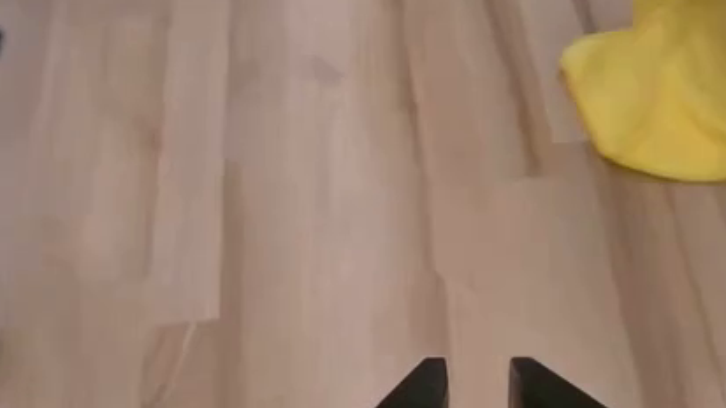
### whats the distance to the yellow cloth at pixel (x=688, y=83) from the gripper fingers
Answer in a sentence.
The separation between the fingertips and the yellow cloth at pixel (x=688, y=83) measures 381 mm.

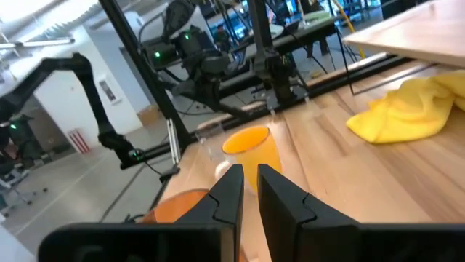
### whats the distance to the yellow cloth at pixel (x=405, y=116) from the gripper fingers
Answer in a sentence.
The separation between the fingertips and the yellow cloth at pixel (x=405, y=116) measures 422 mm.

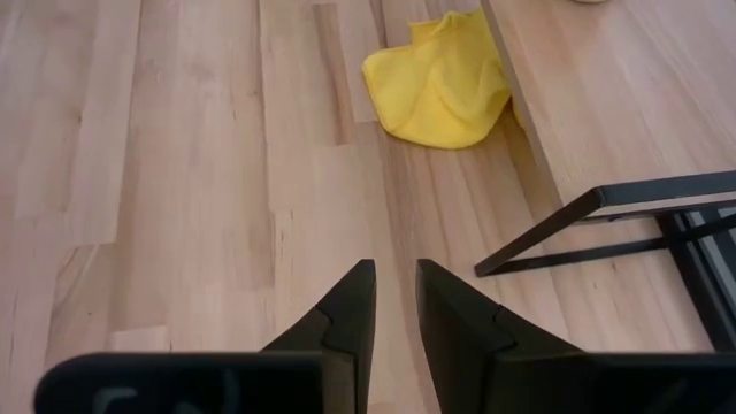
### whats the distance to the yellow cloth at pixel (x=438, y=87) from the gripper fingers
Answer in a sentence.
The separation between the fingertips and the yellow cloth at pixel (x=438, y=87) measures 343 mm.

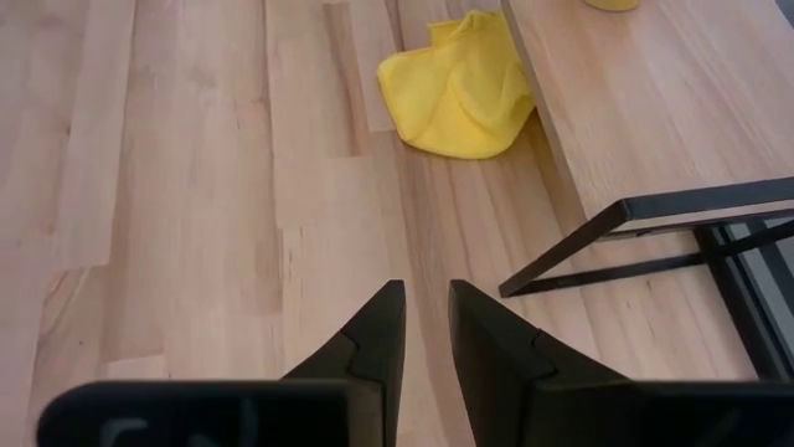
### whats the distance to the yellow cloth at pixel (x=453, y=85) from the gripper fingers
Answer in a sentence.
The separation between the fingertips and the yellow cloth at pixel (x=453, y=85) measures 350 mm.

